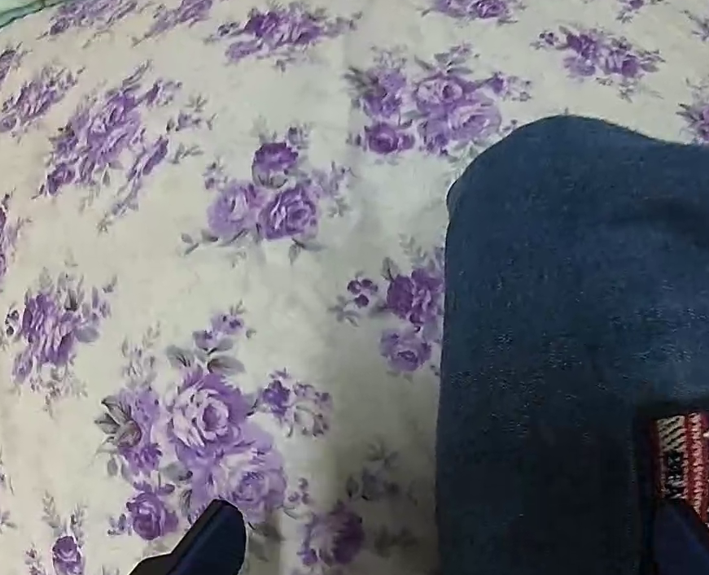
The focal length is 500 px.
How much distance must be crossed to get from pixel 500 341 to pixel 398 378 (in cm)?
4.1

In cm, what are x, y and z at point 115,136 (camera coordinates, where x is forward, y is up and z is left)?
(20.5, 7.2, 11.1)

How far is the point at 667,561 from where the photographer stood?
0.082 metres

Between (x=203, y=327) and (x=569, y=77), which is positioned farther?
(x=569, y=77)

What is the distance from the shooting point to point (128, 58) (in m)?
0.231

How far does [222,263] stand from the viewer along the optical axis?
0.554 feet

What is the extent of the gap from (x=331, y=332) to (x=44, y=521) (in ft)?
0.413

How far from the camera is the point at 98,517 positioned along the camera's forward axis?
5.43 inches

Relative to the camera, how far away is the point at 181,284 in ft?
0.549

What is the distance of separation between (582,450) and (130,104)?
23.2 cm

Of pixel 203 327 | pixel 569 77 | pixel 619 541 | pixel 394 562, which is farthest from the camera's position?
pixel 569 77

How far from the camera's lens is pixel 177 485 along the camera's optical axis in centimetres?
13.9

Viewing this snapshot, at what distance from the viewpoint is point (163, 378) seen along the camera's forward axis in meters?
0.154

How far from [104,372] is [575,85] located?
226 mm

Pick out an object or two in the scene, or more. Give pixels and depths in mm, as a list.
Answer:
- floral bedsheet [127,241]: 179 mm
- blue denim pants [623,362]: 110 mm

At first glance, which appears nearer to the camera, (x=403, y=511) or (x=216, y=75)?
(x=403, y=511)

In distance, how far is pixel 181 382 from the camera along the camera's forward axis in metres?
0.153

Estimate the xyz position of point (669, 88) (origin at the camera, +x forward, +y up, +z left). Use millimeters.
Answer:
(200, 107, -148)
